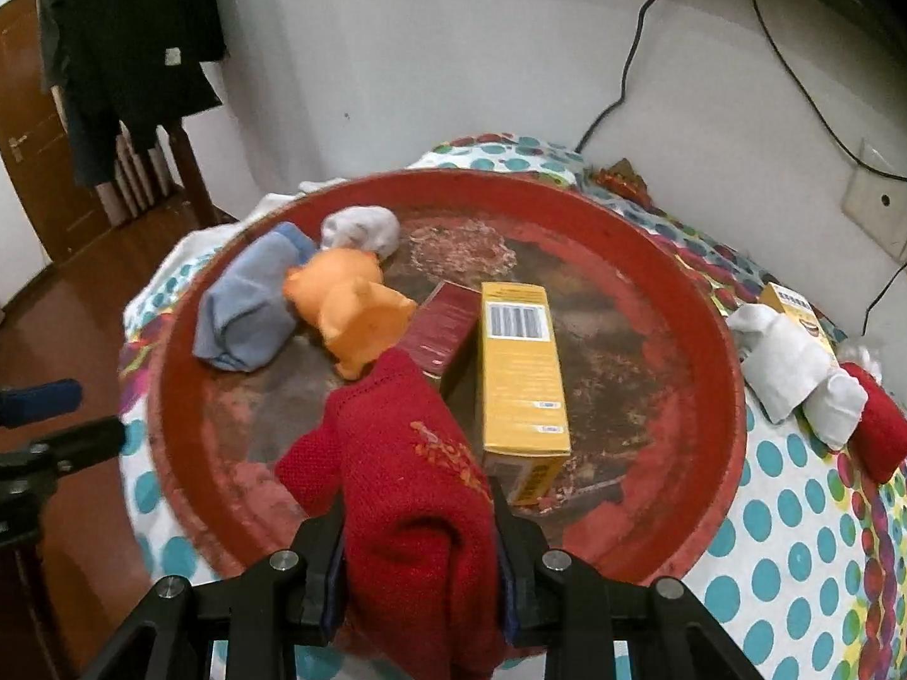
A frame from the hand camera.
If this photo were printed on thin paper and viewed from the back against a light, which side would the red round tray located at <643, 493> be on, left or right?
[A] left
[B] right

A

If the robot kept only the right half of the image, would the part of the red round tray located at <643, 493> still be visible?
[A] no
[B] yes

B

